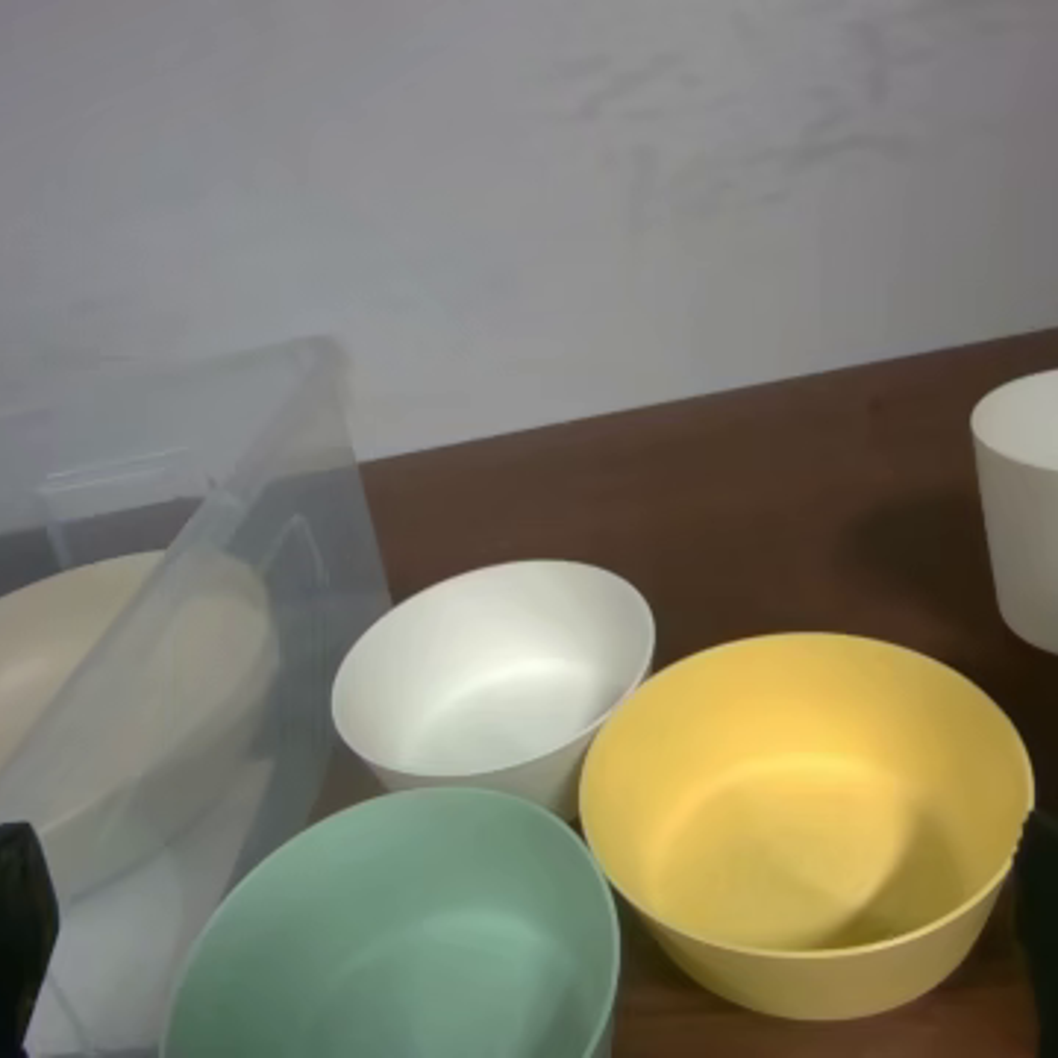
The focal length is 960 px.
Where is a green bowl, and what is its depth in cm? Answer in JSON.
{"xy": [409, 941], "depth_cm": 29.6}
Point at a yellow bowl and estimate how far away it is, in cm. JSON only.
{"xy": [806, 774], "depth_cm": 31.7}
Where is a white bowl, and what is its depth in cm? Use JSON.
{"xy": [489, 677], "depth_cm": 40.2}
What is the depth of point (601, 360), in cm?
60.5
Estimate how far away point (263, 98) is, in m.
0.546
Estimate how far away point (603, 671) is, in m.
0.383
